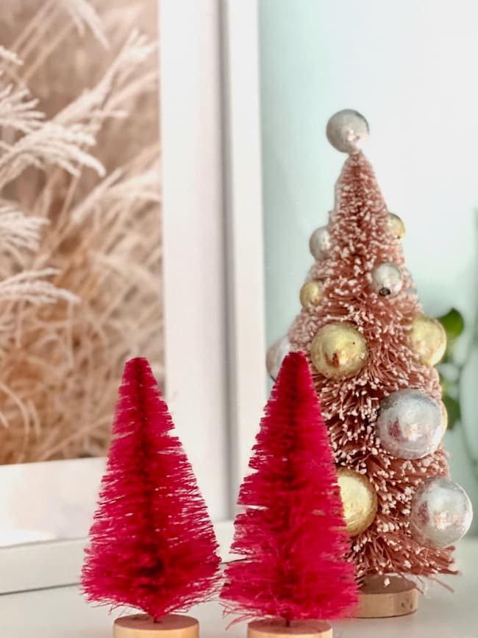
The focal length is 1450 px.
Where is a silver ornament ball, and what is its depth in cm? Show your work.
Pixel: (440, 512)
Edges: (434, 546), (446, 478)
Size in pixels = √((446 − 434)² + (546 − 478)²) = 69 px
Real size ≈ 2.8 cm
Depth = focal length × real size ÷ size in pixels = 1450 × 2.8 ÷ 69 = 58.8 cm
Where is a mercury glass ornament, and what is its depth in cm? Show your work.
Pixel: (409, 424)
Edges: (406, 388), (413, 458)
Size in pixels = √((413 − 406)² + (458 − 388)²) = 70 px
Real size ≈ 2.9 cm
Depth = focal length × real size ÷ size in pixels = 1450 × 2.9 ÷ 70 = 60.1 cm
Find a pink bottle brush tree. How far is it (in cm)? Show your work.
Pixel: (291, 516)
Edges: (287, 626), (295, 352)
Size in pixels = √((295 − 287)² + (626 − 352)²) = 274 px
Real size ≈ 10.1 cm
Depth = focal length × real size ÷ size in pixels = 1450 × 10.1 ÷ 274 = 53.4 cm
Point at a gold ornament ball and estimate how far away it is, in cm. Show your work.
Pixel: (357, 500)
Edges: (348, 468), (361, 533)
Size in pixels = √((361 − 348)² + (533 − 468)²) = 66 px
Real size ≈ 2.7 cm
Depth = focal length × real size ÷ size in pixels = 1450 × 2.7 ÷ 66 = 59.3 cm
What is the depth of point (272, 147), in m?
0.792
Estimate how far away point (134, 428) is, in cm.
55.4
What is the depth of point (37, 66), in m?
0.680
